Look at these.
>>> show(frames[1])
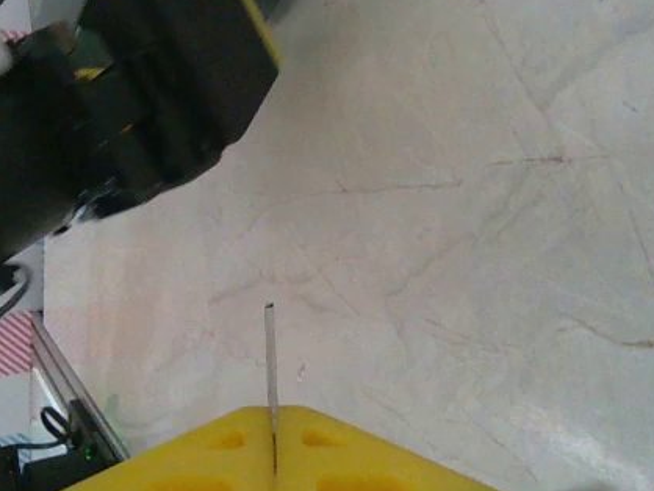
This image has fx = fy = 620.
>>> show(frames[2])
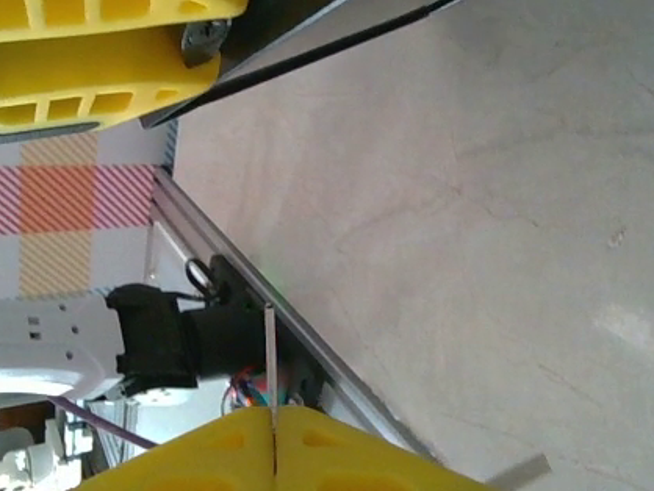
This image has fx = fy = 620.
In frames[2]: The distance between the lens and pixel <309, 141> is 454 mm.
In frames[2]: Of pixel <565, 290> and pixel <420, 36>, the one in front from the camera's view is pixel <565, 290>.
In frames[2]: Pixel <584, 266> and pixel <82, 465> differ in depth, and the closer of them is pixel <584, 266>.
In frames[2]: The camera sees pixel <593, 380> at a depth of 280 mm.
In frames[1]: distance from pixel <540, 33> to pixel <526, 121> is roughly 25 mm
